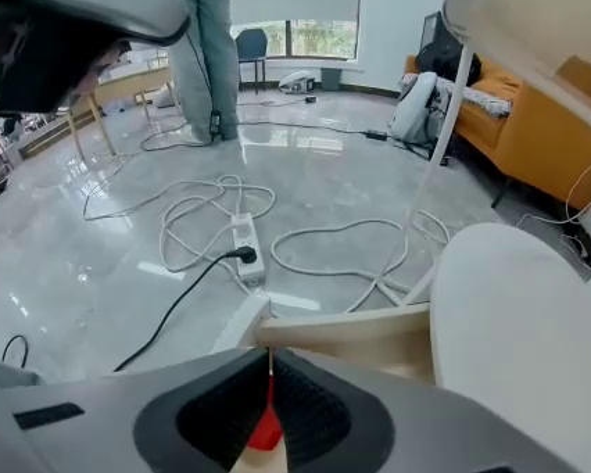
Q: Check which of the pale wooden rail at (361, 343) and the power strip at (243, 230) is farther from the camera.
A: power strip
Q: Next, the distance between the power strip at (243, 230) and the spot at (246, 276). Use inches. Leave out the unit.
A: 5.1
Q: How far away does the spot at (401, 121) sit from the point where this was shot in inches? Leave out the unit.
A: 40.7
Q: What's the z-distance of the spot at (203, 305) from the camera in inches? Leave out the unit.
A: 15.1
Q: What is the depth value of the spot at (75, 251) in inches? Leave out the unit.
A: 17.9
